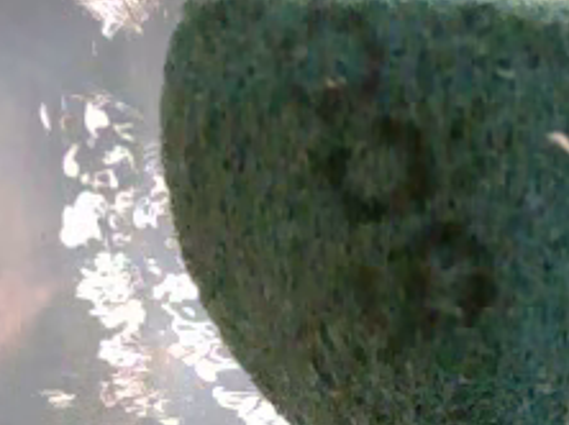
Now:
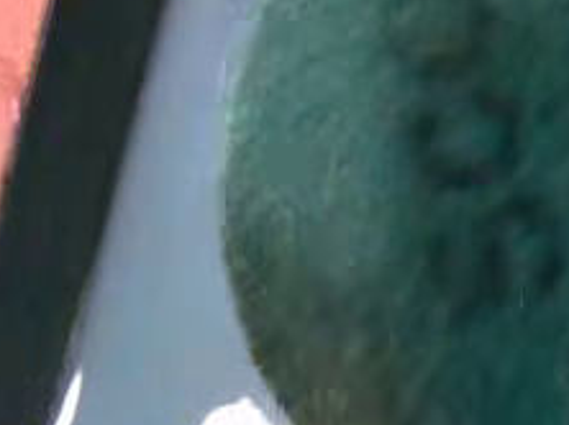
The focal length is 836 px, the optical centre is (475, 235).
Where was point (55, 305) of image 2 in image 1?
out of view
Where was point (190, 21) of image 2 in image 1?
out of view
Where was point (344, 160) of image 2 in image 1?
moved
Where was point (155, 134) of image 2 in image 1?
out of view
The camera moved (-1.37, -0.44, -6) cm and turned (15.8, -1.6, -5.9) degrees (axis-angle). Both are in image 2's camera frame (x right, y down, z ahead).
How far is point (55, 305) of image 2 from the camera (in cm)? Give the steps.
Same point in image 1: out of view, so can't triangulate
Depth ~ 17.8 cm
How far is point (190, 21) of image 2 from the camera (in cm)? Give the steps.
Same point in image 1: out of view, so can't triangulate
Depth ~ 18.2 cm
